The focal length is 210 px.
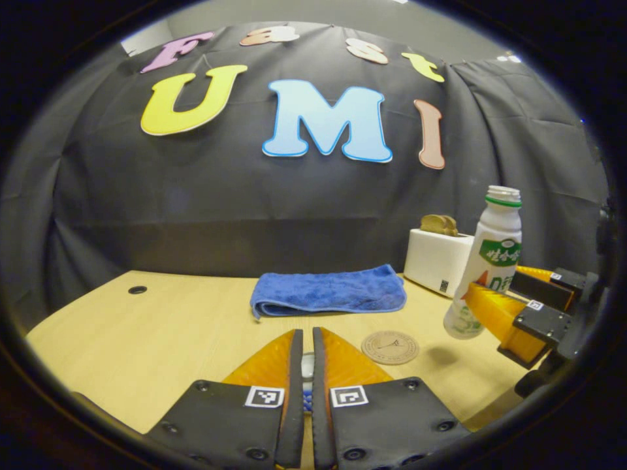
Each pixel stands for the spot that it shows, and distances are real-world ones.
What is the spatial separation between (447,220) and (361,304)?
356 millimetres

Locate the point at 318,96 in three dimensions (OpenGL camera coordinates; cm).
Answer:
(1.9, 50.9, -54.2)

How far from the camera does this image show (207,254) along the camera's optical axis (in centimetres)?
56.0

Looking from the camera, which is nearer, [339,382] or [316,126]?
[339,382]

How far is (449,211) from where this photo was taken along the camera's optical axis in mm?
705

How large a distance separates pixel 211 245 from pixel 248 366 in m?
0.541

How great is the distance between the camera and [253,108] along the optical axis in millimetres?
512

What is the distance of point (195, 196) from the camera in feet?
1.703

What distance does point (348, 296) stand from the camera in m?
0.420

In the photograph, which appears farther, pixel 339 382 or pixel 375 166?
pixel 375 166

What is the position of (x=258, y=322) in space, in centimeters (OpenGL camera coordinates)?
(-10.1, -18.6, -35.5)

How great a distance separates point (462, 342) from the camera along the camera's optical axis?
250 millimetres

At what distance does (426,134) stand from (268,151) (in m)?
0.581

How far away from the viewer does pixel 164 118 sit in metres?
0.429

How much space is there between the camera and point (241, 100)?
19.64 inches

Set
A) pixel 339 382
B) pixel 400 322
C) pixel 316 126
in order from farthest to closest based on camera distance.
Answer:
pixel 316 126, pixel 400 322, pixel 339 382

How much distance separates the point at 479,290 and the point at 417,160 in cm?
62.9

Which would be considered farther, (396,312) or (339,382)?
(396,312)

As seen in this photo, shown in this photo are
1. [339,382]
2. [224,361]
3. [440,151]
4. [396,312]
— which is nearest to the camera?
[339,382]

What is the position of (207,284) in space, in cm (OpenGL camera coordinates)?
(-29.3, -15.4, -51.8)

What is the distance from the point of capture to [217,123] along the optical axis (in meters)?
0.492

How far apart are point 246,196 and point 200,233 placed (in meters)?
0.181

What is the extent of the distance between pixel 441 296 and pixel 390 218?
0.319 m
